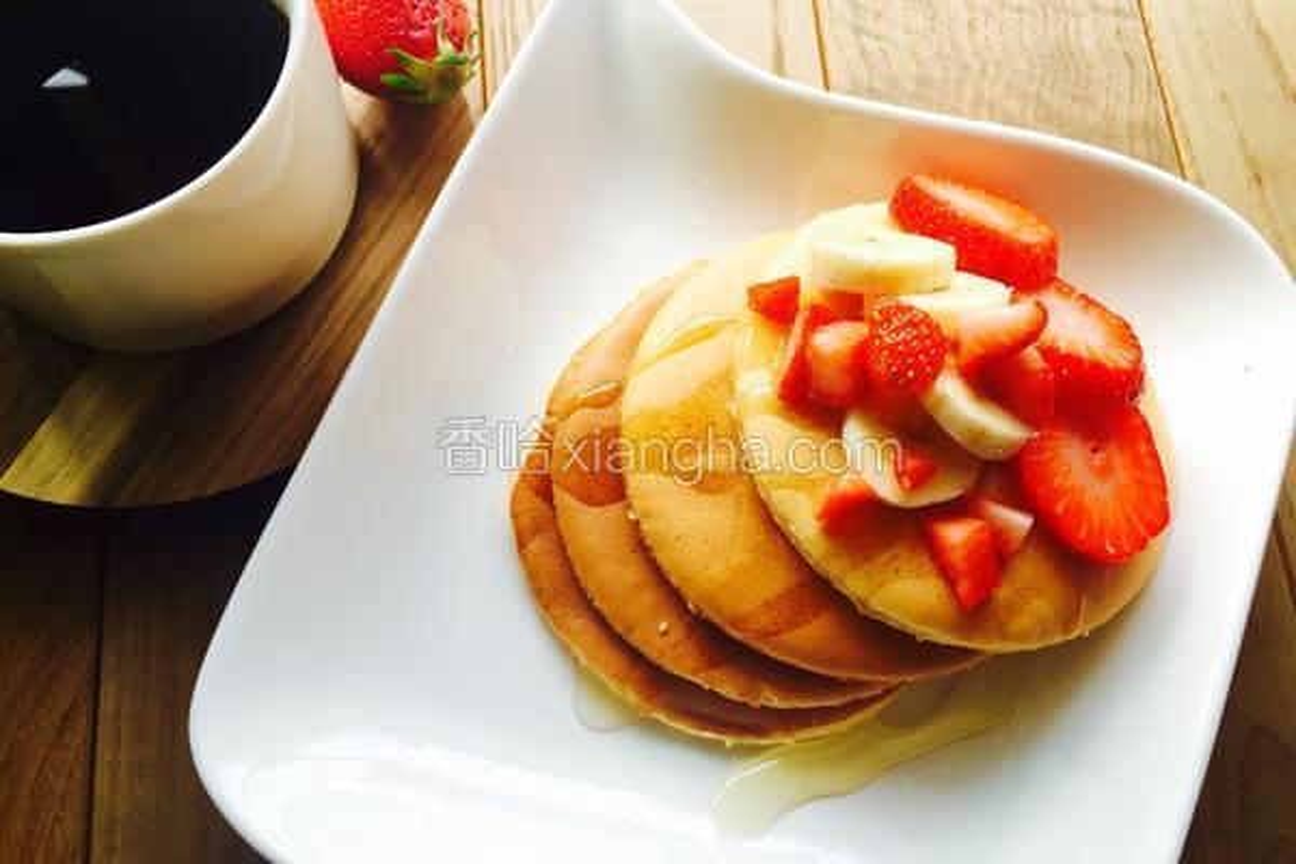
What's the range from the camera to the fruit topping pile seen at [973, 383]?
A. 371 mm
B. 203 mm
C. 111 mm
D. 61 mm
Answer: A. 371 mm
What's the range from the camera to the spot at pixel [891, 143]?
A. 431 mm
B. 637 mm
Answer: A. 431 mm
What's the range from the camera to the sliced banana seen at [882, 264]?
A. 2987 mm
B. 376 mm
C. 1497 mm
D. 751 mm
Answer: B. 376 mm
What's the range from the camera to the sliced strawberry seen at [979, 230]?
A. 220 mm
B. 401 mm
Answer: B. 401 mm
